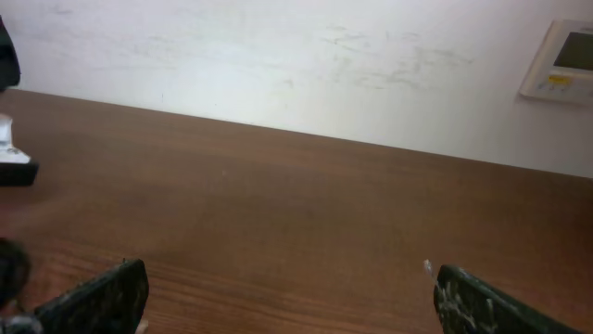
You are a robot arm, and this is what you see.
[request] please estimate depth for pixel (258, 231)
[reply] about 35.8 cm
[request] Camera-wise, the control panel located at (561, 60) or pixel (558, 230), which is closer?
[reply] pixel (558, 230)
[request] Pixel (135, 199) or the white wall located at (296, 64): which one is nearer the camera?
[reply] pixel (135, 199)
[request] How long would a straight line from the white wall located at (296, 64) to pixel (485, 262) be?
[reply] about 43.6 cm
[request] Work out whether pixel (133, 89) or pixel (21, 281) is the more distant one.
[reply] pixel (133, 89)
